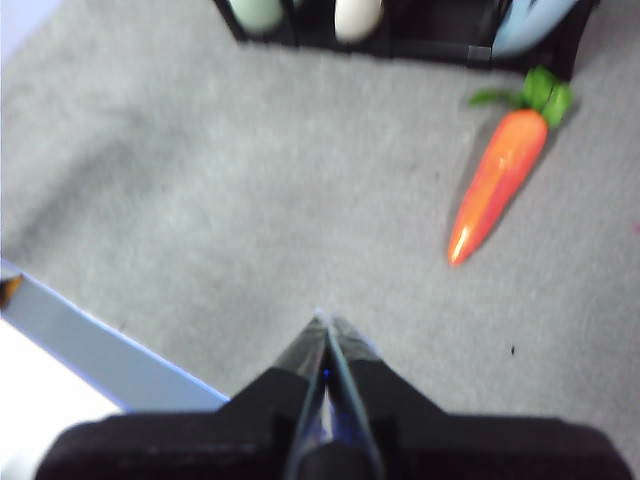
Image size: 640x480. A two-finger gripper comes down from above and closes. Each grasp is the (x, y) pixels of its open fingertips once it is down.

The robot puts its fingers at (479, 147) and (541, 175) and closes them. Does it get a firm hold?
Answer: Yes

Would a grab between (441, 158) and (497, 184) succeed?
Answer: No

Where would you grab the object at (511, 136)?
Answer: [[460, 182], [521, 208]]

